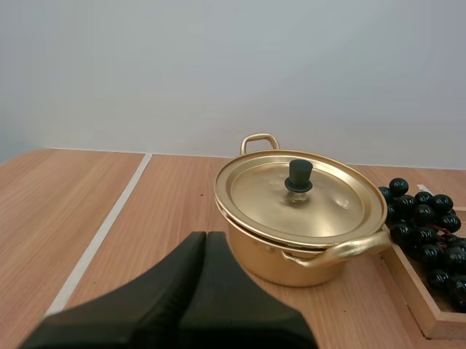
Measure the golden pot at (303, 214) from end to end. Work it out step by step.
Real size: about 15.6 cm
Edge pixels: (214, 185), (378, 251)
Size in pixels = sqrt((378 - 214)^2 + (251 - 185)^2) = 177 px
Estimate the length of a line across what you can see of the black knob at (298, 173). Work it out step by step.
Real size: about 3.2 cm
Edge pixels: (298, 192), (299, 159)
Size in pixels = sqrt((299 - 298)^2 + (192 - 159)^2) = 33 px
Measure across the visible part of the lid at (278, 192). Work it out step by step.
Real size: about 16.3 cm
Edge pixels: (218, 174), (382, 224)
Size in pixels = sqrt((382 - 218)^2 + (224 - 174)^2) = 171 px
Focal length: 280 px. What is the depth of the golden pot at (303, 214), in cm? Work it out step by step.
Distance = focal length * real size / size in pixels = 280 * 15.6 / 177 = 24.7 cm
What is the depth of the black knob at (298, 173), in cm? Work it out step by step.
Distance = focal length * real size / size in pixels = 280 * 3.2 / 33 = 27.2 cm
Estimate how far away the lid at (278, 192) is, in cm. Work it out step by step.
Distance = focal length * real size / size in pixels = 280 * 16.3 / 171 = 26.7 cm
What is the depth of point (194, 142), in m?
0.48
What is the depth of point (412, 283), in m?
0.26
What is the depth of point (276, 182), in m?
0.29
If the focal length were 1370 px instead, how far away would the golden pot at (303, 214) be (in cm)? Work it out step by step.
Distance = focal length * real size / size in pixels = 1370 * 15.6 / 177 = 120.7 cm
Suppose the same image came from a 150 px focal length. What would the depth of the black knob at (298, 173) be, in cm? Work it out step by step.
Distance = focal length * real size / size in pixels = 150 * 3.2 / 33 = 14.5 cm
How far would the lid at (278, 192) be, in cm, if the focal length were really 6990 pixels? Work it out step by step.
Distance = focal length * real size / size in pixels = 6990 * 16.3 / 171 = 666.3 cm
